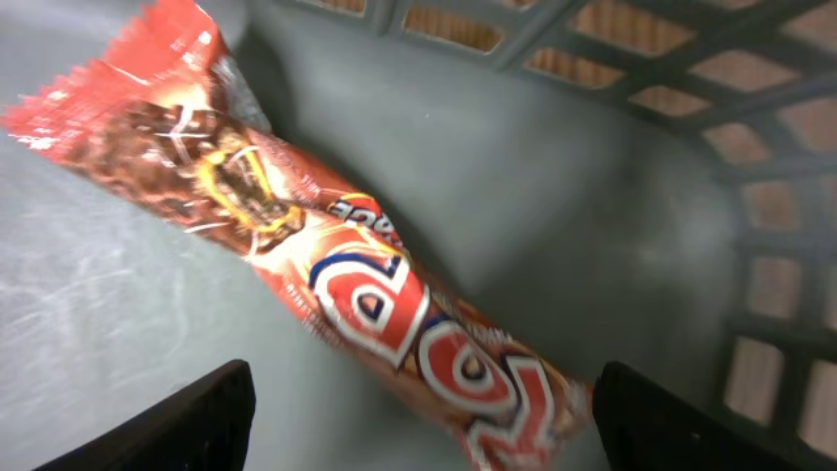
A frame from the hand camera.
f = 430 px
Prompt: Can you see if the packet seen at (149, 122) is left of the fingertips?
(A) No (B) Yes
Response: B

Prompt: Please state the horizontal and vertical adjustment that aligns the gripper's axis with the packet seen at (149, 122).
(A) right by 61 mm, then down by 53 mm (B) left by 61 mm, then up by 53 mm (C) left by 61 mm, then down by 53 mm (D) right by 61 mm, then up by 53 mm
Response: B

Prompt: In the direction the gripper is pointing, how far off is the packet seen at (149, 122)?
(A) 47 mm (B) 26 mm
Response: B

